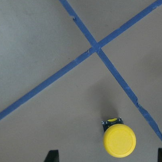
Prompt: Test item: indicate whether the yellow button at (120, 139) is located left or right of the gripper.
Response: Right

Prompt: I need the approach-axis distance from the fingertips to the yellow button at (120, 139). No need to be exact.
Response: About 0.10 metres

